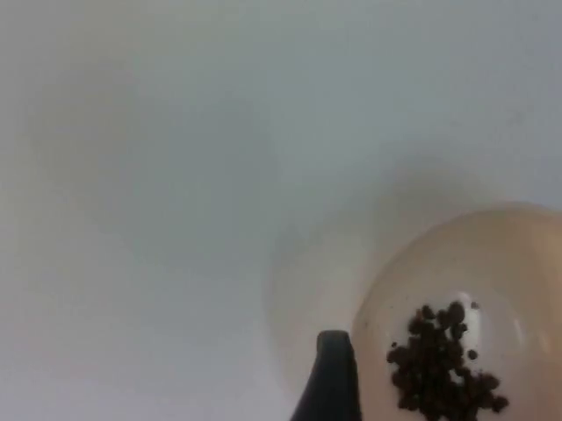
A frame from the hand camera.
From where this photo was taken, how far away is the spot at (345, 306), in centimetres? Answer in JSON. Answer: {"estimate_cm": 28.9}
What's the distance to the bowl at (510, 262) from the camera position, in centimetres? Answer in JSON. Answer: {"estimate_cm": 29.0}
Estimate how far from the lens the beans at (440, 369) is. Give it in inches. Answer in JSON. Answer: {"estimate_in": 11.3}
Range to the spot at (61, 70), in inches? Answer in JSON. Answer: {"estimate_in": 11.0}
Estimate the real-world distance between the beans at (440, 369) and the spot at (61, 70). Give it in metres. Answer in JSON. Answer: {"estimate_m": 0.252}
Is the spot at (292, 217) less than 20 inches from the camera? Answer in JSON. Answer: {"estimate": true}
